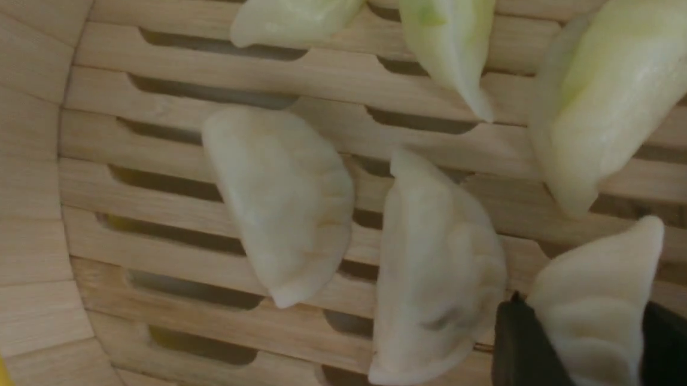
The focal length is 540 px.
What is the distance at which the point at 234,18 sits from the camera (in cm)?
14.6

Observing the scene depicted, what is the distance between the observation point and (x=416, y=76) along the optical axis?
5.68 inches

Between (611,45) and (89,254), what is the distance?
15.1 centimetres

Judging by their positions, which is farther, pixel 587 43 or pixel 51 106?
pixel 51 106

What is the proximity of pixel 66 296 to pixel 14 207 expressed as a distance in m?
0.029

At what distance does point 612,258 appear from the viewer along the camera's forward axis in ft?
0.332

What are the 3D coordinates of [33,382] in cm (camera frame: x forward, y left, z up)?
(13.6, 7.6, -4.7)

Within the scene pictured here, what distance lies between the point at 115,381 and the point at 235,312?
0.041 meters

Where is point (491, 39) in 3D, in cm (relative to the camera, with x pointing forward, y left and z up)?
(14.0, -3.8, 4.0)

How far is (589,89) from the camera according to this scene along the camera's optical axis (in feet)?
0.389

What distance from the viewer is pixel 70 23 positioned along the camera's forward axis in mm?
166

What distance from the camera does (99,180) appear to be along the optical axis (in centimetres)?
16.7

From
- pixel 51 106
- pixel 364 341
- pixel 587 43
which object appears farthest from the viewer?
pixel 51 106

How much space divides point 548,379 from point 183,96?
0.128 meters

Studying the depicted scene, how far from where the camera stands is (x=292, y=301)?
0.474ft

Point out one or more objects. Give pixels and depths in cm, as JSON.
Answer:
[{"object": "cream dumpling", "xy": [596, 296], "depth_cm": 9.9}]

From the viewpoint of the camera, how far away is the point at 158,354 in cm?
15.9

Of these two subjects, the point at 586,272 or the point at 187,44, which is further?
the point at 187,44
